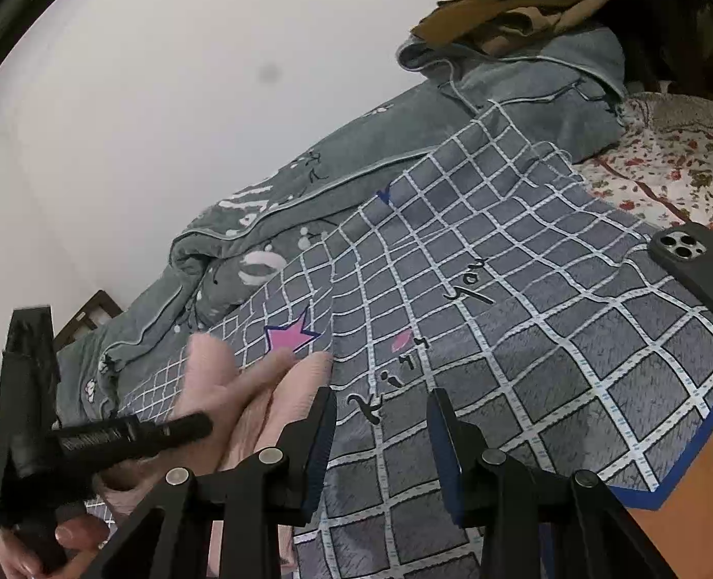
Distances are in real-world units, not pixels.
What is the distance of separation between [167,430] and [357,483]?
0.121 metres

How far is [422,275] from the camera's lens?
330mm

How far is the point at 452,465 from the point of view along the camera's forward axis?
0.247ft

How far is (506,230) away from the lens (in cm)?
30.6

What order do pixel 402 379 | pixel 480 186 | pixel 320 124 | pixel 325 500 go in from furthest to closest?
pixel 320 124 > pixel 480 186 > pixel 402 379 > pixel 325 500

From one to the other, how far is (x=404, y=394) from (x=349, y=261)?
0.286 m

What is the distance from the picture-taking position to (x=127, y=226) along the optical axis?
3.162 feet

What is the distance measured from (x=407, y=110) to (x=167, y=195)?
0.841 meters

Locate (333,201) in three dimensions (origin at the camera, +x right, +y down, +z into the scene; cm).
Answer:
(-3.7, -14.2, 49.4)

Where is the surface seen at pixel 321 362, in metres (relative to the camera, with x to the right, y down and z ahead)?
(-0.029, 0.059, 0.253)

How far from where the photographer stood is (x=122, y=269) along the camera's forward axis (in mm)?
1061

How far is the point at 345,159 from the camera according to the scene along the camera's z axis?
1.651 ft

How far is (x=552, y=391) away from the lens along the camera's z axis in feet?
0.432

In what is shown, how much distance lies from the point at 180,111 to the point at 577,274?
106.6cm

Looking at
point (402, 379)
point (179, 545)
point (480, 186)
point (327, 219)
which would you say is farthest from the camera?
point (327, 219)

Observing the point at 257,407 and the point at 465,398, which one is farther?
the point at 257,407

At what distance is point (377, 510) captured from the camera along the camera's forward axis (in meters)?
0.138

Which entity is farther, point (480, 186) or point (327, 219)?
point (327, 219)

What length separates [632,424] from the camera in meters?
0.092

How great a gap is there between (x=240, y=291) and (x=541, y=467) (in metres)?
0.553

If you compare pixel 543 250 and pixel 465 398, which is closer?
pixel 465 398

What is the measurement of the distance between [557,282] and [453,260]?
5.06 inches

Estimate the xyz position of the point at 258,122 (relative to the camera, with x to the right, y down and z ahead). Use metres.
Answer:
(-0.283, -0.478, 0.779)
